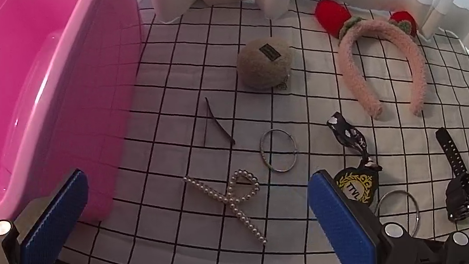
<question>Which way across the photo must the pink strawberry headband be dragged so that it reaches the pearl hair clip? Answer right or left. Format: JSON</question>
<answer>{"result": "left"}</answer>
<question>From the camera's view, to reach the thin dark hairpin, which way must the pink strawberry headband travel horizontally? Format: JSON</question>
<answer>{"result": "left"}</answer>
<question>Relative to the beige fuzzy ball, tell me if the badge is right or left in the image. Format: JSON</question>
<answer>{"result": "right"}</answer>
